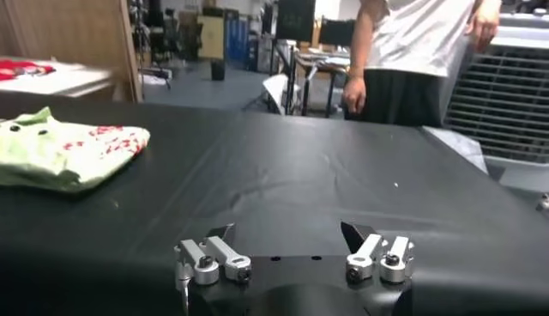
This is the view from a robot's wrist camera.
Tell me how far into the scene the shirt seen at (59, 149) sits, measured from the camera. I need it in millimeters. 425 millimeters.
Report the depth value at the spot at pixel (111, 81). I need it in millimeters. 1252 millimeters.
Given 2000 millimeters, is the spot at pixel (302, 63) nearer the camera than that? Reply YES or NO. NO.
Looking at this photo, what's the depth of the spot at pixel (235, 39), in millimeters? 6757 millimeters.
What depth would a depth sensor at the camera report for the spot at pixel (147, 84), in millimeters? 4453 millimeters.
Depth reading at the spot at pixel (63, 144), in millimeters? 441 millimeters.
In this picture, how far from the camera is the spot at pixel (22, 208), in millimeters? 361 millimeters.
